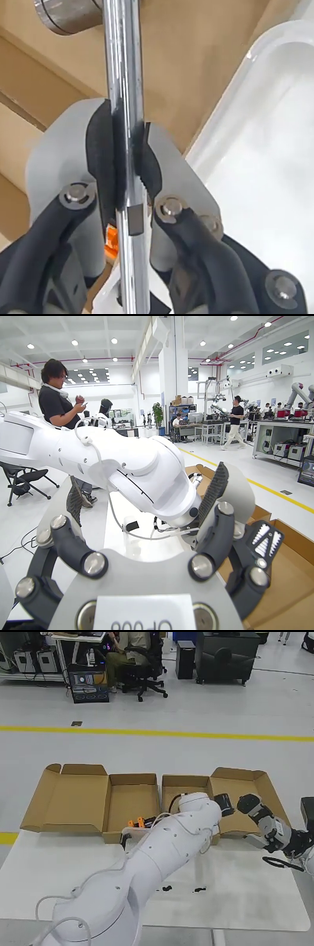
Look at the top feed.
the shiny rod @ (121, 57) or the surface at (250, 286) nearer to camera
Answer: surface at (250, 286)
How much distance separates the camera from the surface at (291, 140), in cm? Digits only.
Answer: 22.8
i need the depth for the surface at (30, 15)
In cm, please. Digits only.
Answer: 29.3
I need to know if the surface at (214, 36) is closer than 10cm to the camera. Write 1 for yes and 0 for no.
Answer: 0
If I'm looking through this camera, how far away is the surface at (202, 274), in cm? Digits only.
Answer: 7.4
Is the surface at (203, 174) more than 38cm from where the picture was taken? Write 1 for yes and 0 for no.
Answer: 0
